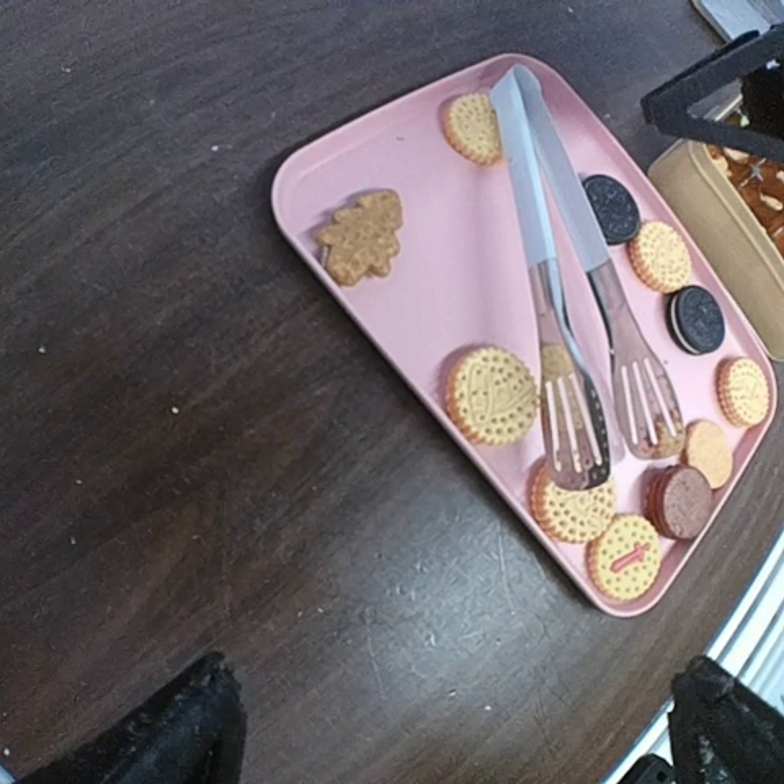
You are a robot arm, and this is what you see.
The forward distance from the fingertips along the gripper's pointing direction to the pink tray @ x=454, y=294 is 8.3 in.
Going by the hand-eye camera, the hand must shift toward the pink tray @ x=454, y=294 up.
